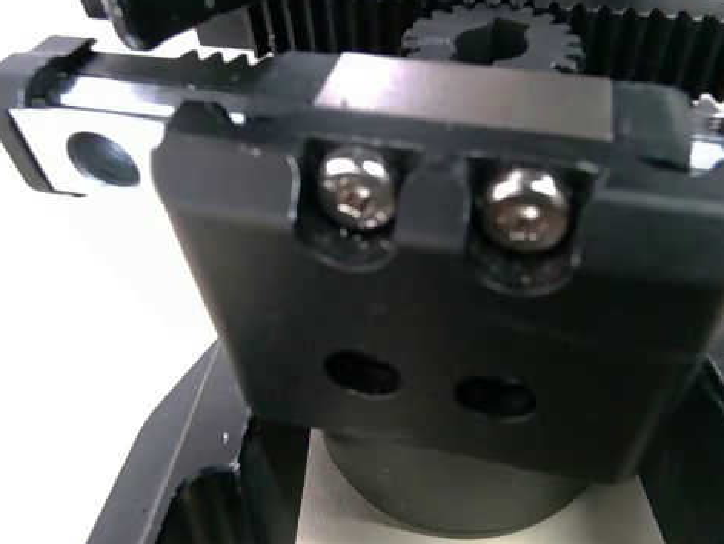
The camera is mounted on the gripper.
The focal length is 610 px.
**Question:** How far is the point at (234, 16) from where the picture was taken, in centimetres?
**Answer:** About 6.3cm

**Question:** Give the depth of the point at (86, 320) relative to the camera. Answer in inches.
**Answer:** About 4.4in

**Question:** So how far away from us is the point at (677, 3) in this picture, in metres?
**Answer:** About 0.056m

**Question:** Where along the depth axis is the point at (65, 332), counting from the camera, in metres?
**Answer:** About 0.111m

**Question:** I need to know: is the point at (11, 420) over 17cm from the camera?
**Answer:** No

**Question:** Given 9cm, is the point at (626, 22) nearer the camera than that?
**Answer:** Yes

